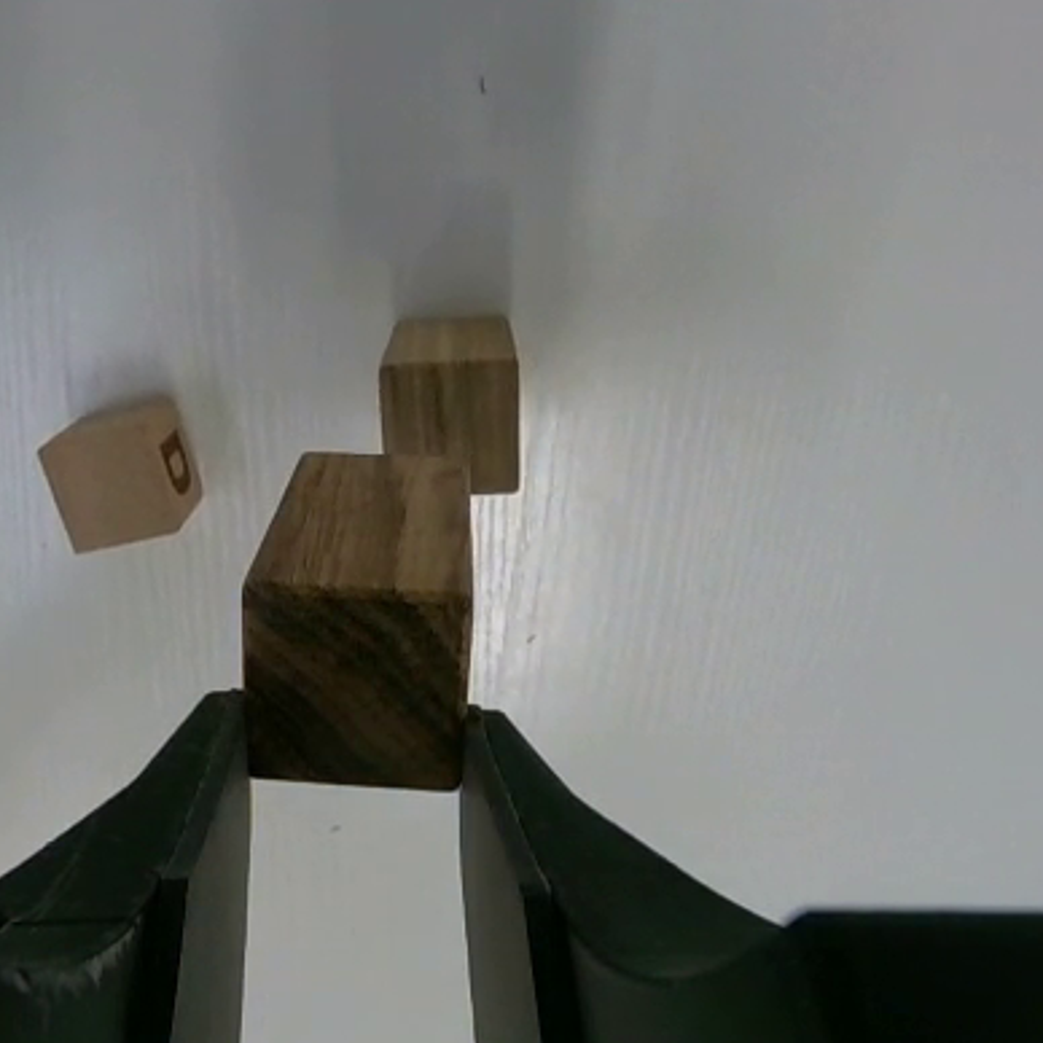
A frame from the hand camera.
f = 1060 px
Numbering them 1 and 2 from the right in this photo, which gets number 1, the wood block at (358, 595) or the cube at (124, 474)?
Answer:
the wood block
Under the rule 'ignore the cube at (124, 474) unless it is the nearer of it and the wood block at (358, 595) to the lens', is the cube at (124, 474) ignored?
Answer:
yes
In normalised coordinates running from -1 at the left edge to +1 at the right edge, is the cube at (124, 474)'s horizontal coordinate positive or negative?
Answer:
negative
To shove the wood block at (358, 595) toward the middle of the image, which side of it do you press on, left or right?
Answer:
left
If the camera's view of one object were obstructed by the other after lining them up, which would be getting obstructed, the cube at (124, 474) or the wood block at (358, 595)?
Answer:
the cube
